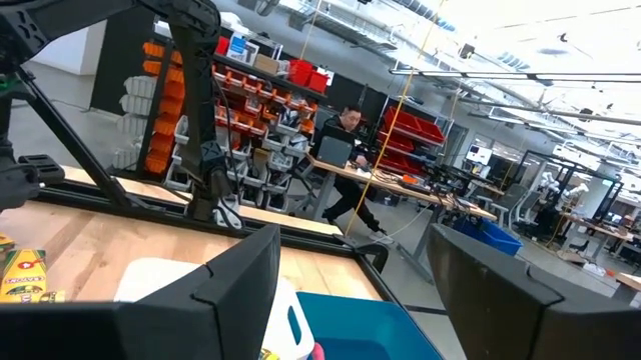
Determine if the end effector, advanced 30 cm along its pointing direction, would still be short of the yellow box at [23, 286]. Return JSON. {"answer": false}
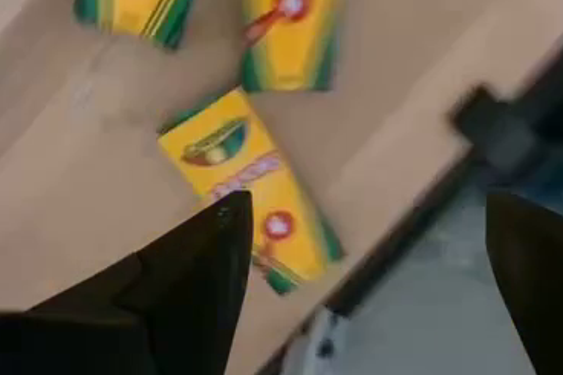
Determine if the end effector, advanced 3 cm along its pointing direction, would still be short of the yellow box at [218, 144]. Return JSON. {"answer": true}
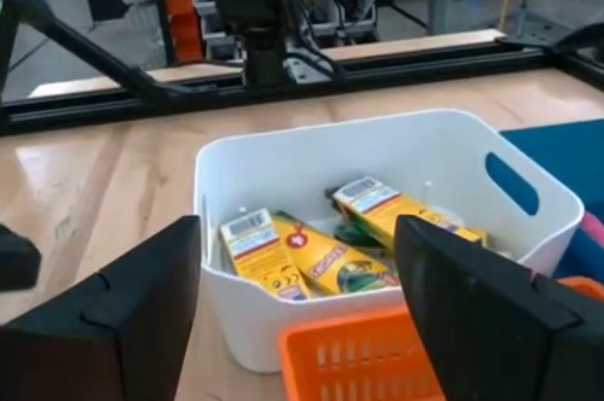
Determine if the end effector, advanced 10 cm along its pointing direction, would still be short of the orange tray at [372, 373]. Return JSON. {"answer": false}
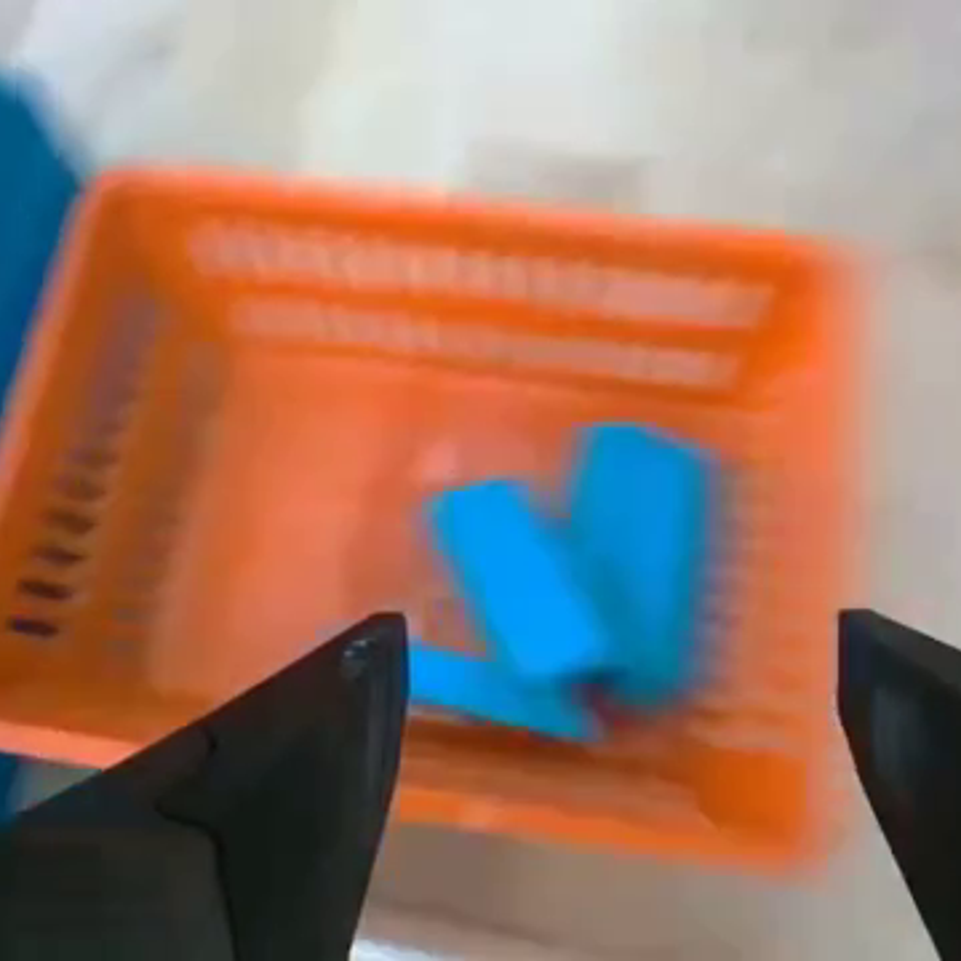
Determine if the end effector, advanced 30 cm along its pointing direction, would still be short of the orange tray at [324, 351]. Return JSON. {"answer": false}
